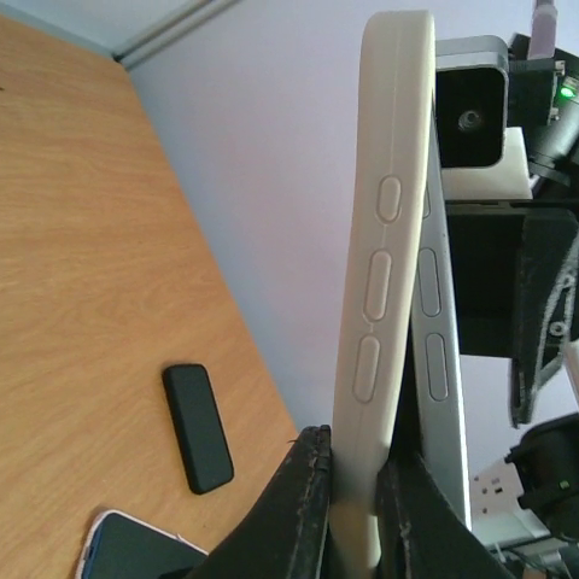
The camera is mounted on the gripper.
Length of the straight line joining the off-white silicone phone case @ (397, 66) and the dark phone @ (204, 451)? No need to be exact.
Just about 55 cm.
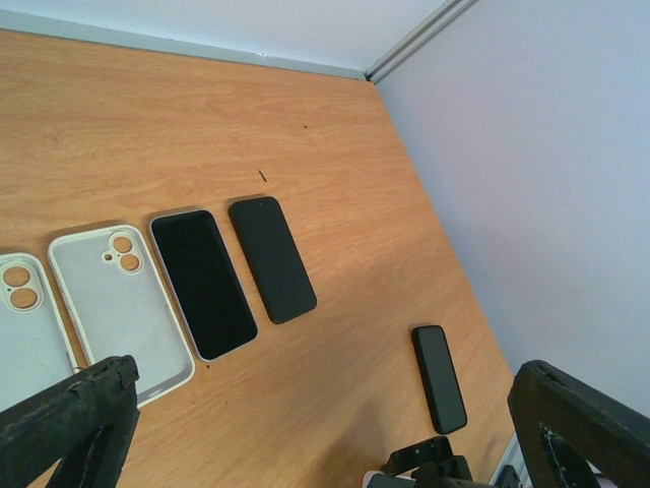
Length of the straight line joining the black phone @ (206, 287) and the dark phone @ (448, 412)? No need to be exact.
Just about 39 cm.
